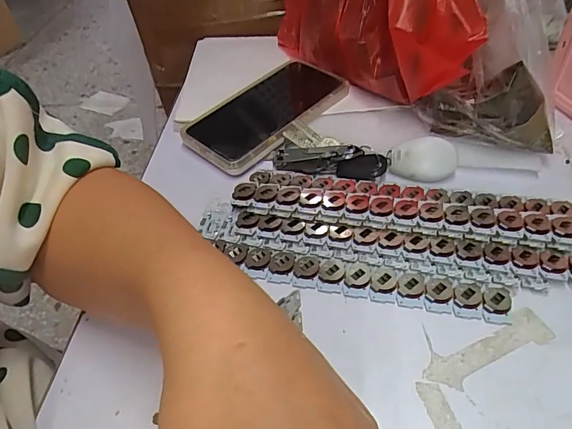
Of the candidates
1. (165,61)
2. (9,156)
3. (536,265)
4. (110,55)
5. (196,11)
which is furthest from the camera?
(110,55)

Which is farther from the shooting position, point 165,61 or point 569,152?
point 165,61

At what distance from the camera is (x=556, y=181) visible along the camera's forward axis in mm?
352

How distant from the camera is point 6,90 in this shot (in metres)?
0.231

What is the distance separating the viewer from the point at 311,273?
0.987 ft

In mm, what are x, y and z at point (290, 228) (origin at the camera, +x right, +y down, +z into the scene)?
(3, 11, 321)

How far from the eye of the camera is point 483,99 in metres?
0.336

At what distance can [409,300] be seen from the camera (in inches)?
11.15

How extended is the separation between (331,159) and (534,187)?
6.60 inches

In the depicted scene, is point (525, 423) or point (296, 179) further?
point (296, 179)

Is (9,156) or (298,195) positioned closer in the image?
(9,156)

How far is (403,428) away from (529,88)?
0.845ft

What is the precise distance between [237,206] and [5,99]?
0.552 ft

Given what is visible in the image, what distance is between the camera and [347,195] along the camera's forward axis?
0.333 m

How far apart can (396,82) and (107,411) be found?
0.335 metres

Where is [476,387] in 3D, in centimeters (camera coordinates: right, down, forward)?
(10.9, 9.9, 24.5)

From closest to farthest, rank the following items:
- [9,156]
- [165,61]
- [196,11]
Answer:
1. [9,156]
2. [196,11]
3. [165,61]

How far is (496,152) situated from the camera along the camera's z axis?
1.201ft

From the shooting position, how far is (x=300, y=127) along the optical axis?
390 millimetres

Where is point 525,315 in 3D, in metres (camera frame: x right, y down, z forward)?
(0.153, 0.065, 0.273)

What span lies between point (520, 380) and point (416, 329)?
6.2cm

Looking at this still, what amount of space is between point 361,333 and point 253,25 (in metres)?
0.460

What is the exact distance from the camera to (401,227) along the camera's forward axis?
1.023 ft
